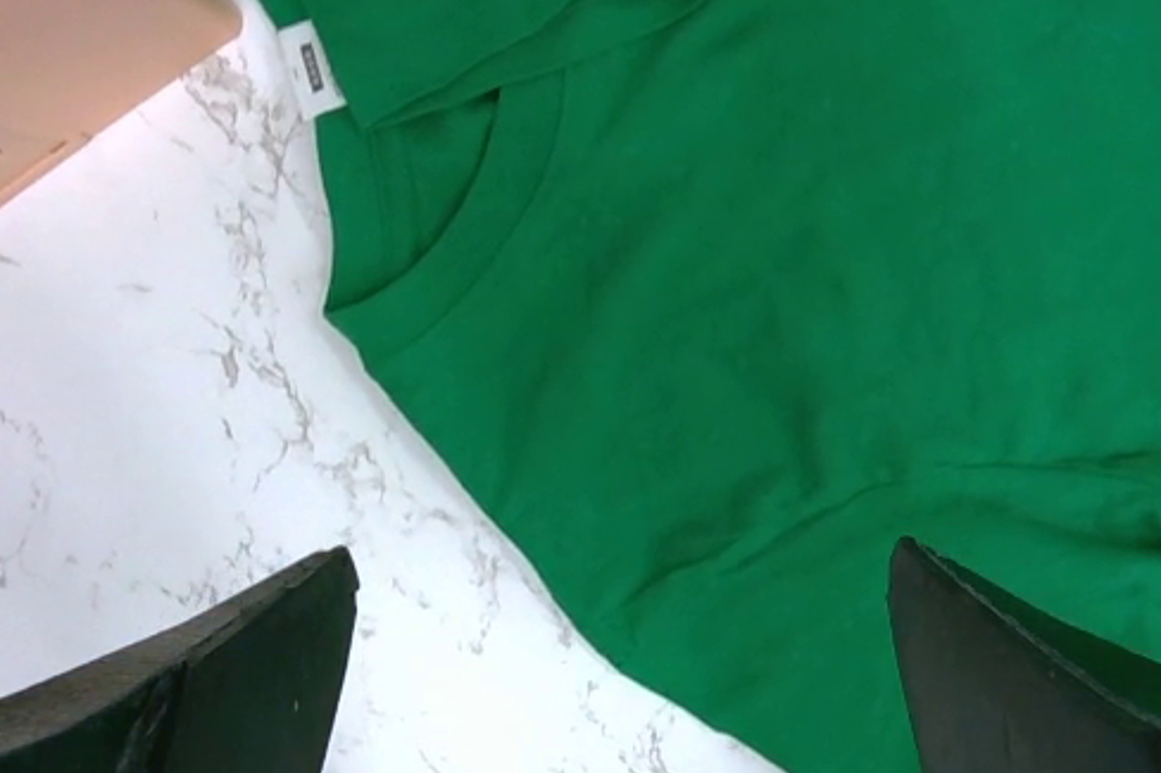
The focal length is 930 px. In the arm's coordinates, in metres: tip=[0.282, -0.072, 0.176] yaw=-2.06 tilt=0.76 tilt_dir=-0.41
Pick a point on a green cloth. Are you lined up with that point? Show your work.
Green cloth: at (795, 220)
Spot straight below the gripper: (657, 444)
Offset right in the image ≈ 0.044 m
Offset up in the image ≈ 0.073 m
Image right, in the arm's axes = (cos(yaw), sin(yaw)) = (cos(-2.06), sin(-2.06)) = (-0.470, -0.883)
Image up, in the arm's axes = (-sin(yaw), cos(yaw)) = (0.883, -0.470)
Move = offset right × image right + offset up × image up = 0.044 × (-0.470, -0.883) + 0.073 × (0.883, -0.470) = (0.044, -0.073) m
New position = tip + move = (0.282, -0.072) + (0.044, -0.073) = (0.326, -0.145) m
Distance to move = √(0.044² + (-0.073)²) = 0.085 m
Lined up (within 0.02 m)? 0.085 ≥ 0.02, so no
